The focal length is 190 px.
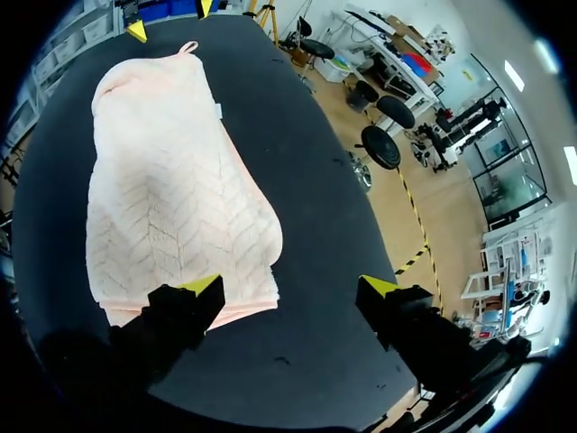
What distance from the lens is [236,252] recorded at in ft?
0.527

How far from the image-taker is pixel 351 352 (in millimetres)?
191

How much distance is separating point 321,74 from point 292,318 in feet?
7.123

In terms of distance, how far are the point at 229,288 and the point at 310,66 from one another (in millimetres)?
2232

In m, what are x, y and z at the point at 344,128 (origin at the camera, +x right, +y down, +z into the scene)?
(0.443, -0.728, 1.462)

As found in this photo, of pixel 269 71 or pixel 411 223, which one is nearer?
pixel 269 71

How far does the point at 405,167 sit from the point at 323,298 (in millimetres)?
1912

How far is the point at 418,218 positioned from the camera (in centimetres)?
148.5

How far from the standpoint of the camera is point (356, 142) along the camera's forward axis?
1.449 meters

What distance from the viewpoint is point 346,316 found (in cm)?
20.6

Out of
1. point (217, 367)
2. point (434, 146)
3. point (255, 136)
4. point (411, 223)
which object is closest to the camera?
point (217, 367)

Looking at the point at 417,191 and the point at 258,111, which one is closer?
the point at 258,111

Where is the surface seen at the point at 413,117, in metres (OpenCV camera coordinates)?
(0.756, -0.603, 0.903)

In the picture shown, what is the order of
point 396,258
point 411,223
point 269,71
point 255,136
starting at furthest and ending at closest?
point 411,223 → point 396,258 → point 269,71 → point 255,136

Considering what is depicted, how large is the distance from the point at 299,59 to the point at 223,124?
2043 mm

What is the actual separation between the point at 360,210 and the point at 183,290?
9.55 inches

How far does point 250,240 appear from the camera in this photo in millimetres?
172

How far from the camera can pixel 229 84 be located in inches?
10.03

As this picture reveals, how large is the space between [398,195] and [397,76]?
203.0 cm

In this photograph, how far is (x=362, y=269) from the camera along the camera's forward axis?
0.233 metres

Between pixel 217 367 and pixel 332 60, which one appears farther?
pixel 332 60

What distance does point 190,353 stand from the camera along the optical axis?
136 millimetres

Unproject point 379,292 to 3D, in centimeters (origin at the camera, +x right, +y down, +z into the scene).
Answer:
(4.1, 3.7, 7.8)
